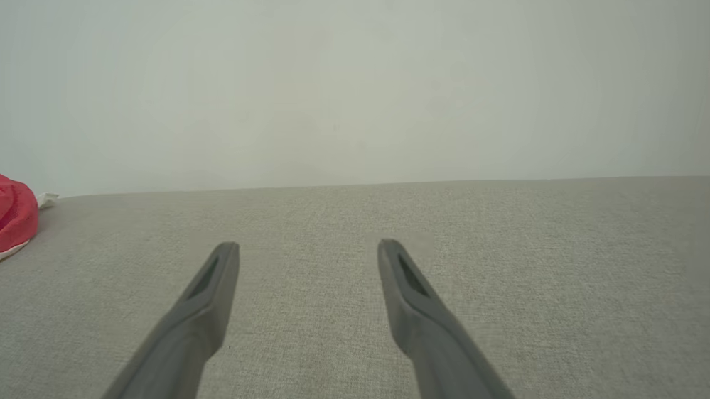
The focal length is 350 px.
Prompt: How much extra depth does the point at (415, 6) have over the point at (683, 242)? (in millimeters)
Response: 238 mm

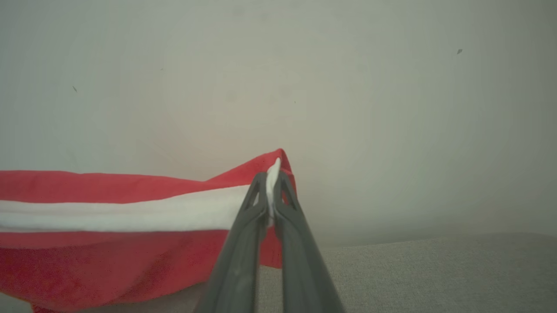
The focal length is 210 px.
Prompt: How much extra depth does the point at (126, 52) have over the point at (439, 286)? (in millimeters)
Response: 123 mm

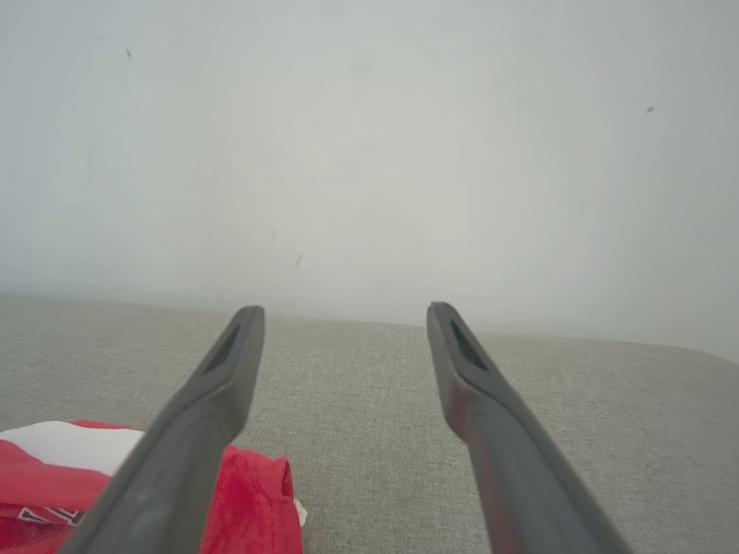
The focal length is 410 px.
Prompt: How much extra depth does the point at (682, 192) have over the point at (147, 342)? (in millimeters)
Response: 114 mm

